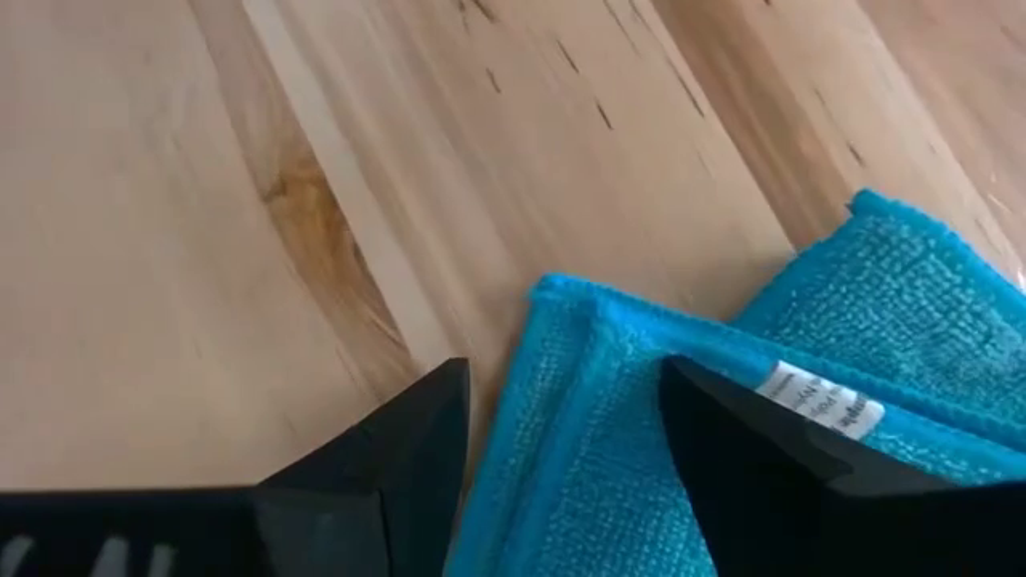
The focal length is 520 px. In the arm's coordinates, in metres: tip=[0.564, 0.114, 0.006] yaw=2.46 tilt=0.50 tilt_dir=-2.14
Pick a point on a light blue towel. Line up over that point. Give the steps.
Light blue towel: at (626, 441)
Spot straight below the gripper: (568, 378)
Error right in the image: about 0.011 m
Error up in the image: about -0.013 m
Image right, in the arm's axes = (cos(yaw), sin(yaw)) = (cos(2.46), sin(2.46)) = (-0.777, 0.630)
Image up, in the arm's axes = (-sin(yaw), cos(yaw)) = (-0.630, -0.777)
Move = error right * image right + error up * image up = 0.011 * (-0.777, 0.630) + (-0.013) * (-0.630, -0.777) = (0.000, 0.017) m
New position = tip + move = (0.564, 0.114) + (0.000, 0.017) = (0.564, 0.131) m
Length of the move = sqrt(0.000^2 + 0.017^2) = 0.017 m
Already lined up (within 0.02 m)? 0.017 < 0.02, so yes
